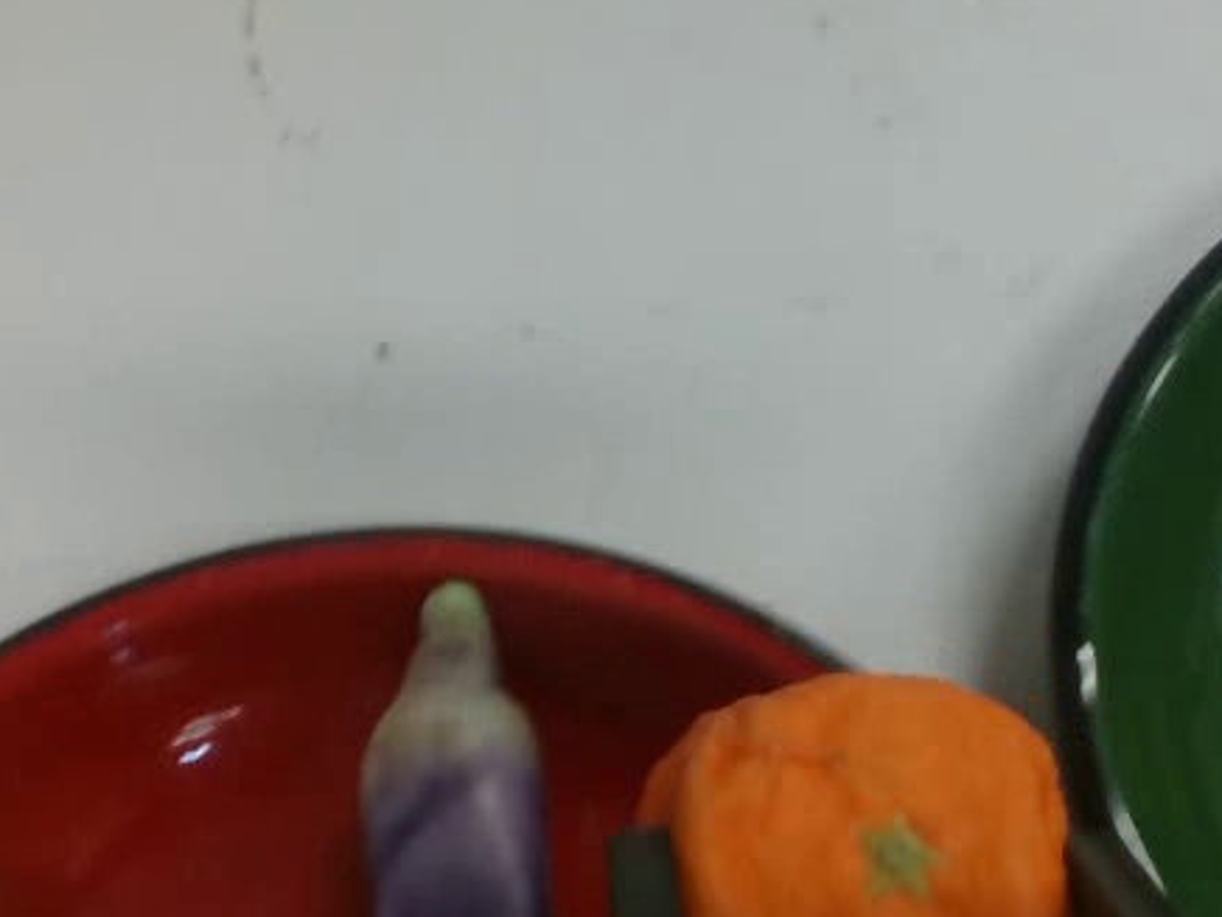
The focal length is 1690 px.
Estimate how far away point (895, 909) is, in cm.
16.2
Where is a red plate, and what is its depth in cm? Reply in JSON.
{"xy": [127, 786], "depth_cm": 30.0}
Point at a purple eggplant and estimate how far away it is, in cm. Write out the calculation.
Location: (452, 780)
Endpoints: (362, 799), (540, 780)
Size in pixels = sqrt((540 - 362)^2 + (799 - 780)^2) = 179 px
Physical size ≈ 2.8 cm
Depth = focal length * physical size / size in pixels = 1690 * 2.8 / 179 = 26.4 cm
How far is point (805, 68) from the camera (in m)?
0.351
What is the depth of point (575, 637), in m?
0.278
